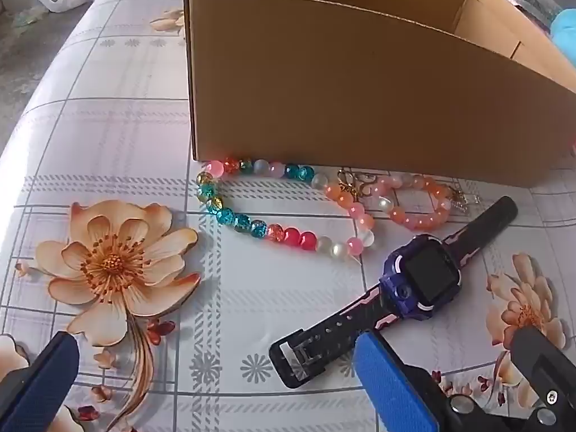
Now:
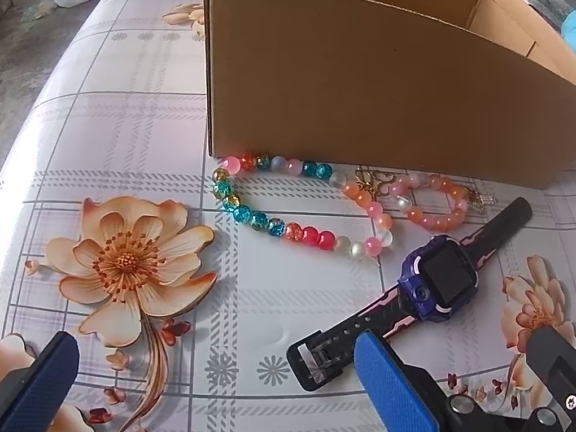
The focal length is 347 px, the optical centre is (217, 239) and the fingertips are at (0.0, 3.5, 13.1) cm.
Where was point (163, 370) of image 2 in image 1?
[149, 368]
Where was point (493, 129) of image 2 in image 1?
[474, 129]
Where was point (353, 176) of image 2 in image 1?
[335, 178]
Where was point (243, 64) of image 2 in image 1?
[223, 71]
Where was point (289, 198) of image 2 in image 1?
[272, 200]
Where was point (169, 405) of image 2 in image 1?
[154, 403]
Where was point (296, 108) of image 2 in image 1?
[276, 113]
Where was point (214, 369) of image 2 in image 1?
[198, 367]
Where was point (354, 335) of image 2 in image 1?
[340, 334]
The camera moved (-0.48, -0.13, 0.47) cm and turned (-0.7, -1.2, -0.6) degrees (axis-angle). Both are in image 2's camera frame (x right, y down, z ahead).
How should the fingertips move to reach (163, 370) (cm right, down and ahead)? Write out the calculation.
Same point in image 1: (149, 368)
Lens distortion: small
Without the rotation = (149, 368) rotated by (0.7, 1.2, 0.6) degrees = (155, 362)
Shift in x = 155 − 163 = -8 px, too small to triangulate
Depth ≈ 15.0 cm
Right of the camera ≈ -2.5 cm
Down from the camera ≈ 6.0 cm
From the fingertips = (right, down, depth) − fingertips = (-2.5, 6.0, 15.0) − (0.0, 3.5, 13.1) = (-2.5, 2.5, 1.9) cm
Would closing now pinch that exact spot? no
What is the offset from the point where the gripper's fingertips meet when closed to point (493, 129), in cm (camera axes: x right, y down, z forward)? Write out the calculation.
Same point in image 1: (474, 129)
Lens distortion: too large to triangulate
Depth ≈ 15.4 cm
Right of the camera ≈ 16.8 cm
Down from the camera ≈ -6.7 cm
From the fingertips = (right, down, depth) − fingertips = (16.8, -6.7, 15.4) − (0.0, 3.5, 13.1) = (16.8, -10.2, 2.3) cm
Would closing now pinch that exact spot? no
